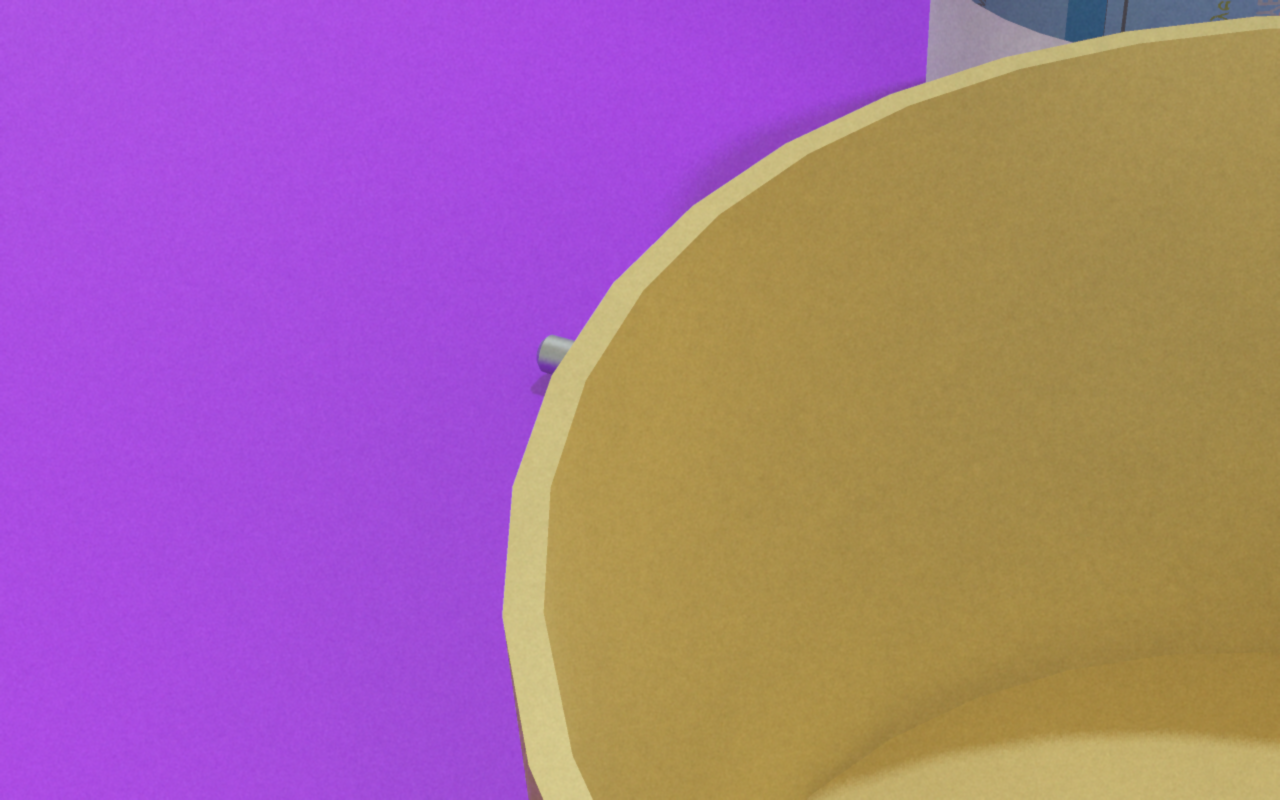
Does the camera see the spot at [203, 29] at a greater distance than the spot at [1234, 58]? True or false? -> True
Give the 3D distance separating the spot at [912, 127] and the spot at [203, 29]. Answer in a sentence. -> The spot at [912, 127] and the spot at [203, 29] sit about 27.0 centimetres from each other.
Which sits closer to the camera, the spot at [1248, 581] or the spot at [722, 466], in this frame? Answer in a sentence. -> Between the spot at [722, 466] and the spot at [1248, 581], the nearer to the camera turns out to be the spot at [722, 466].
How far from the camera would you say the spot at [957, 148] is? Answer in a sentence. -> Looking through the camera, the spot at [957, 148] is about 20.9 centimetres away.
